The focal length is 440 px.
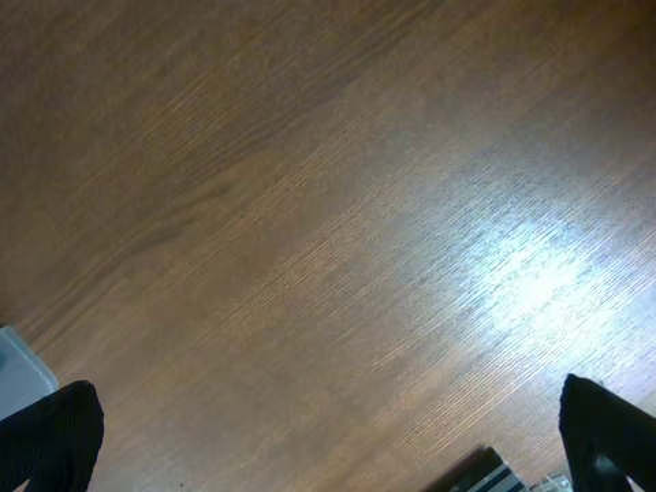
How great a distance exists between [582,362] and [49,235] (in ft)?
1.455

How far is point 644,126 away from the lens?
35.2cm

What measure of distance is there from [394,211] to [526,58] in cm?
14.9

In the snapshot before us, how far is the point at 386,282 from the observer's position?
0.353m

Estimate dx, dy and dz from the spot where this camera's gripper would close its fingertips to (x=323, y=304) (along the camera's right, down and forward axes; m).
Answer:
(-0.001, 0.011, 0.256)

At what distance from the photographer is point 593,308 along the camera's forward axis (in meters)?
0.379

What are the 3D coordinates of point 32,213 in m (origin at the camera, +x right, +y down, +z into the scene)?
(-0.215, -0.023, 0.313)

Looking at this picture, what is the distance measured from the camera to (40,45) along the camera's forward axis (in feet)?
0.959

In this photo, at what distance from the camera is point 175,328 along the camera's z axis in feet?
1.121

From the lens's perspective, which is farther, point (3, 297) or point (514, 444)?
point (514, 444)

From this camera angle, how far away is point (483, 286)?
0.364 m

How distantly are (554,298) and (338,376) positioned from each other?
19.0cm

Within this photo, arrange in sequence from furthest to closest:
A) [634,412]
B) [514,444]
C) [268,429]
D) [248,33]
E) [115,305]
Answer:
[514,444], [268,429], [115,305], [248,33], [634,412]

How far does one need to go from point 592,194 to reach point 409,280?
162 mm

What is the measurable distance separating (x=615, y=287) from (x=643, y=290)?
0.083 feet

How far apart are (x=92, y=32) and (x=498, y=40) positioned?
0.944 ft

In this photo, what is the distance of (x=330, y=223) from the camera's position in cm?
33.9

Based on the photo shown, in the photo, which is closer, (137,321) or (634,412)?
(634,412)

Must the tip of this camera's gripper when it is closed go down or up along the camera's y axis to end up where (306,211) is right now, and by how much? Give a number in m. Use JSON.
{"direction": "up", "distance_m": 0.061}

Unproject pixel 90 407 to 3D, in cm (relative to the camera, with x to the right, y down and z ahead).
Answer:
(-5.0, 3.4, 9.1)

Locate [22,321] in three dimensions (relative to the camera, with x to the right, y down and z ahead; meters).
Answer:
(-0.233, 0.058, 0.327)

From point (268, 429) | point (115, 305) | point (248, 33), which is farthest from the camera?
point (268, 429)

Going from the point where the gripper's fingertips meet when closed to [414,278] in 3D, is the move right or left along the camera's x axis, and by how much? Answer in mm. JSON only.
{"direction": "right", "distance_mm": 72}

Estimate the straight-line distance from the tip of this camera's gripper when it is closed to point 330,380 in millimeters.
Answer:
280

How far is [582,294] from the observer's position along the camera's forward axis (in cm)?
37.5

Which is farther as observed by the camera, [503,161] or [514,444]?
[514,444]

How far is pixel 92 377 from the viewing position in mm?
342
